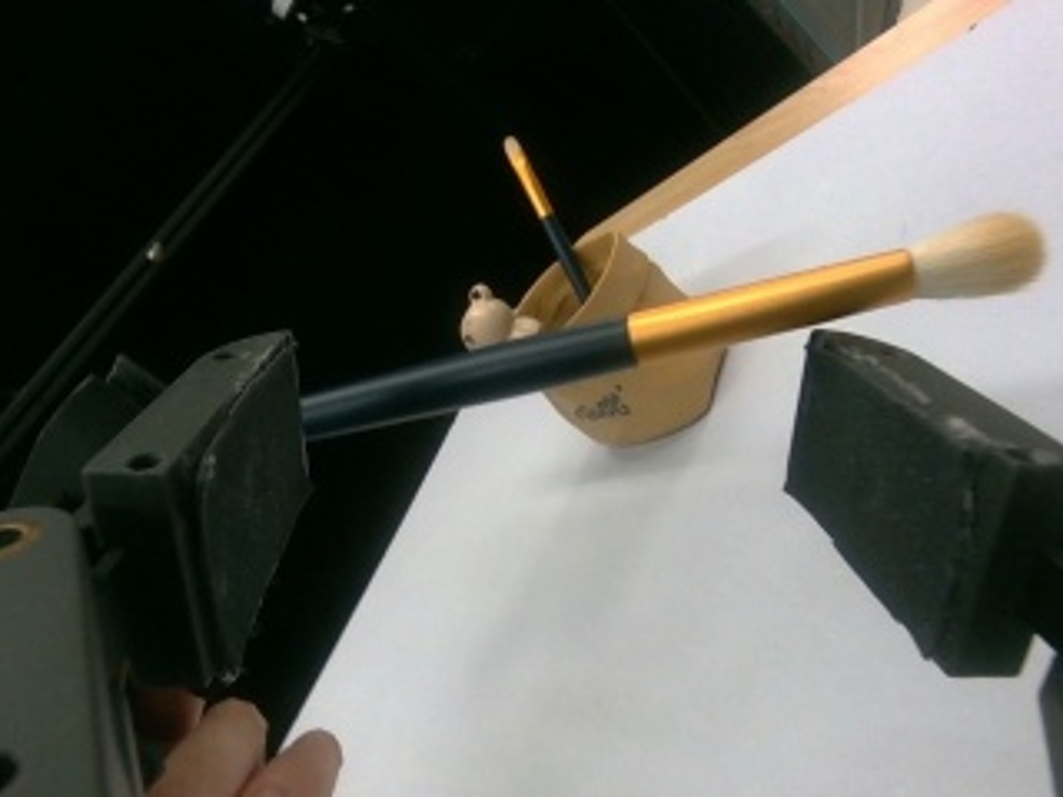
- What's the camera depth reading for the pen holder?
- Roughly 31.5 cm.
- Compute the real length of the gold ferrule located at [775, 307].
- I'd put the gold ferrule located at [775, 307] at 3.7 cm.
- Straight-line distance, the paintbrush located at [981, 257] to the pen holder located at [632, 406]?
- About 22.5 cm apart.
